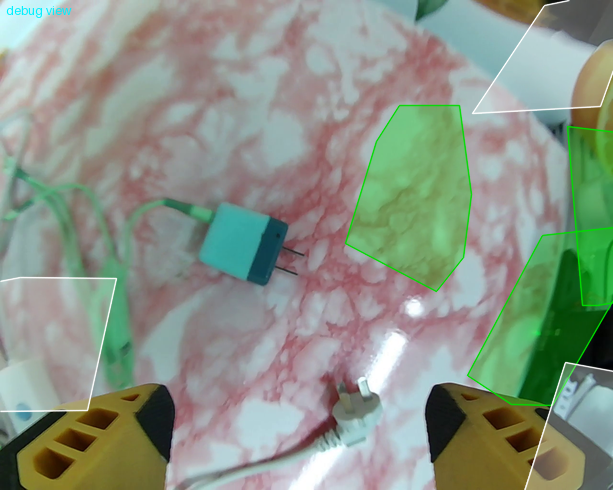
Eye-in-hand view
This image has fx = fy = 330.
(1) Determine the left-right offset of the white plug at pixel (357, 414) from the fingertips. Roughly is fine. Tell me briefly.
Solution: Just about 4 cm to the right.
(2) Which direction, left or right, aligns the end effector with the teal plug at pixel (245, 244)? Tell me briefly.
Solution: Left, that's it.
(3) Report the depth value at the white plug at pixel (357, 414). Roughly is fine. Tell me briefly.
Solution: The depth is 18 cm.
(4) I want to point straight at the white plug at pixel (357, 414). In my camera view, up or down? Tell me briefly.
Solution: Down, in the image.
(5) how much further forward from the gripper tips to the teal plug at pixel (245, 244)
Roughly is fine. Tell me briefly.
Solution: Roughly 11 cm.
